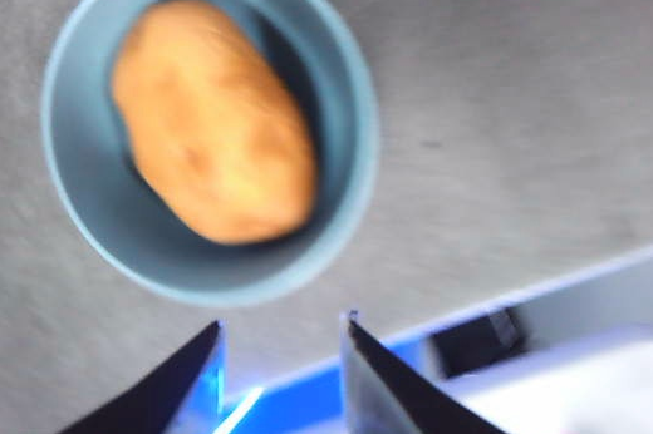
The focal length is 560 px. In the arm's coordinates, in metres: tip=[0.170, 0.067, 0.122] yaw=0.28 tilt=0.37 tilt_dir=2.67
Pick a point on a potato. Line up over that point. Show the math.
Potato: pixel (212, 119)
Where the gripper would land: (361, 251)
Gap right in the image ≈ -0.047 m
Gap up in the image ≈ 0.054 m
Image right, in the arm's axes = (cos(yaw), sin(yaw)) = (cos(0.28), sin(0.28)) = (0.961, 0.276)
Image up, in the arm's axes = (-sin(yaw), cos(yaw)) = (-0.276, 0.961)
Move = gap right · image right + gap up · image up = -0.047 · (0.961, 0.276) + 0.054 · (-0.276, 0.961) = (-0.060, 0.039) m
Goal = tip + move = (0.170, 0.067) + (-0.060, 0.039) = (0.110, 0.106) m
Distance to move = √((-0.060)² + 0.039²) = 0.072 m
Lined up already (within 0.02 m)? 0.072 ≥ 0.02, so no
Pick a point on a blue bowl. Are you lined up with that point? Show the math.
Blue bowl: pixel (91, 221)
Where the gripper would land: (361, 251)
Gap right in the image ≈ -0.103 m
Gap up in the image ≈ 0.014 m
Image right, in the arm's axes = (cos(yaw), sin(yaw)) = (cos(0.28), sin(0.28)) = (0.961, 0.276)
Image up, in the arm's axes = (-sin(yaw), cos(yaw)) = (-0.276, 0.961)
Move = gap right · image right + gap up · image up = -0.103 · (0.961, 0.276) + 0.014 · (-0.276, 0.961) = (-0.103, -0.015) m
Goal = tip + move = (0.170, 0.067) + (-0.103, -0.015) = (0.067, 0.052) m
Distance to move = √((-0.103)² + (-0.015)²) = 0.104 m
Lined up (within 0.02 m)? 0.104 ≥ 0.02, so no
